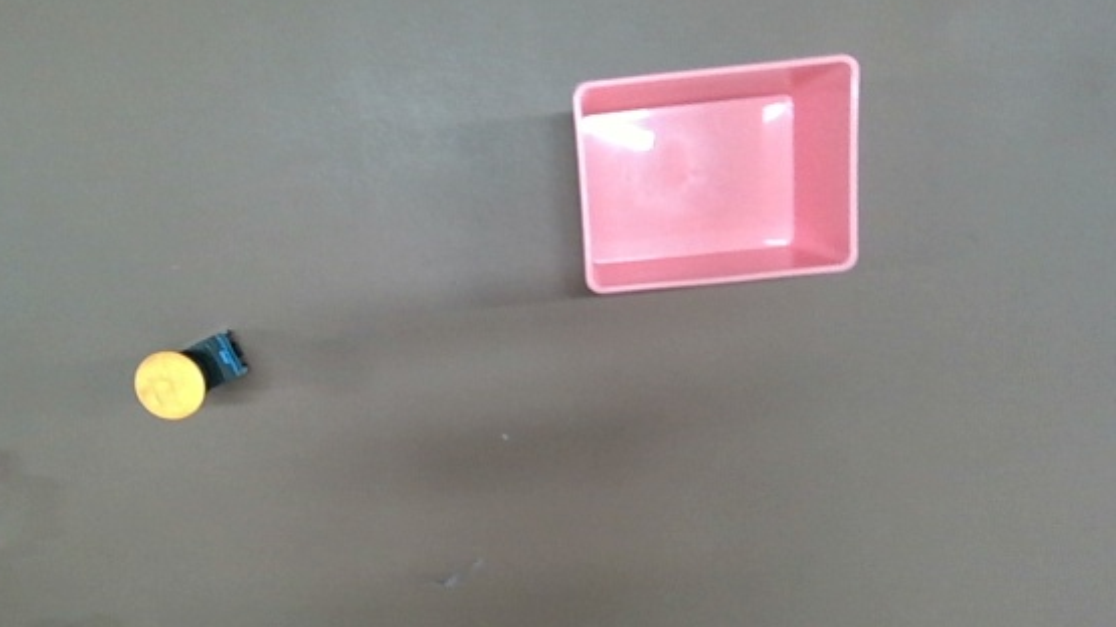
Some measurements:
(1) Looking at the yellow cap at (171,380), how wide is it?
Solution: 1.5 inches.
(2) dist the yellow cap at (171,380) to the pink bin at (720,169)?
Solution: 13.5 inches.
